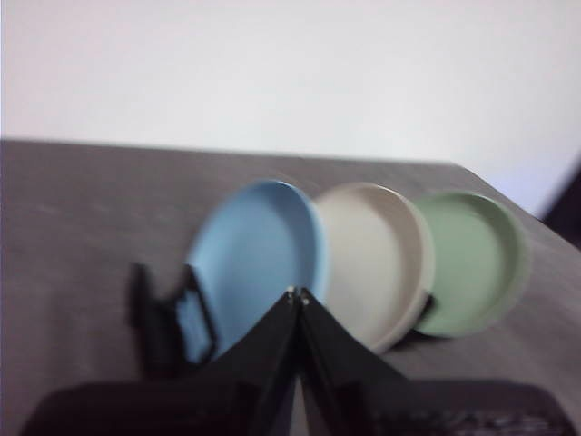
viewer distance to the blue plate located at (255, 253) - 43.0 centimeters.
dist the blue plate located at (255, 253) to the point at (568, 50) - 105.2 centimeters.
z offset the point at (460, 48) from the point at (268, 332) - 80.4 centimeters.
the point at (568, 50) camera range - 103.6 centimeters.
